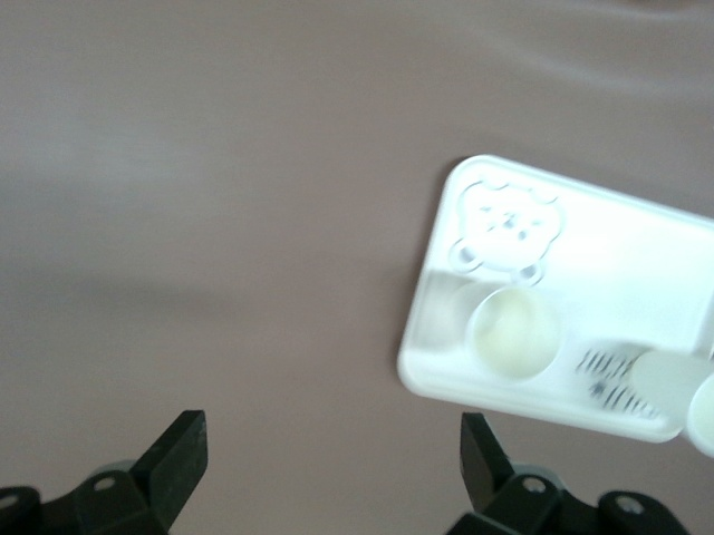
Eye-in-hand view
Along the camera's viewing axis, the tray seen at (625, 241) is 41.0 cm out.
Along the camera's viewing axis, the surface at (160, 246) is 36.6 cm out.
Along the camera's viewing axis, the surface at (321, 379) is 39.6 cm out.
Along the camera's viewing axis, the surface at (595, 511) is 10.2 cm out.
